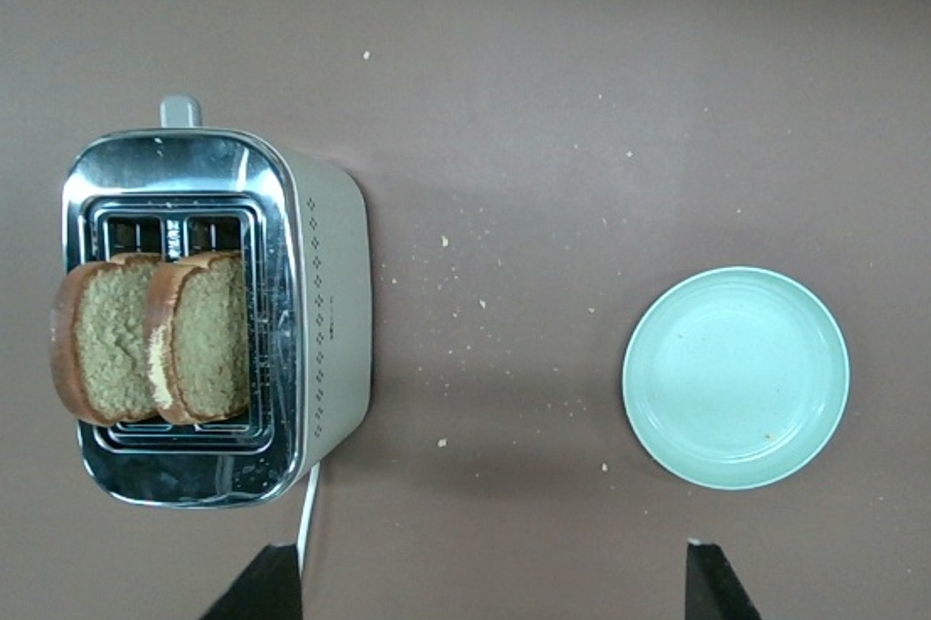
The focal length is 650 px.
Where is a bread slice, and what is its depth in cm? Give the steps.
Location: (96, 324)
Edges: (101, 425), (106, 262)
Apparent size = √((106 − 101)² + (425 − 262)²) = 163 px
Actual size ≈ 9.9 cm
Depth = focal length × actual size / apparent size = 650 × 9.9 / 163 = 39.5 cm
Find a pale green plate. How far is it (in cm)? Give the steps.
Location: (736, 371)
Edges: (623, 378), (847, 378)
Apparent size = 847 − 623 = 224 px
Actual size ≈ 19.8 cm
Depth = focal length × actual size / apparent size = 650 × 19.8 / 224 = 57.5 cm
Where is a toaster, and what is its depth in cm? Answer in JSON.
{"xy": [179, 189], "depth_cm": 40.8}
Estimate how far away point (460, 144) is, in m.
0.581
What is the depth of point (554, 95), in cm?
57.5
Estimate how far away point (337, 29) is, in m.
0.574
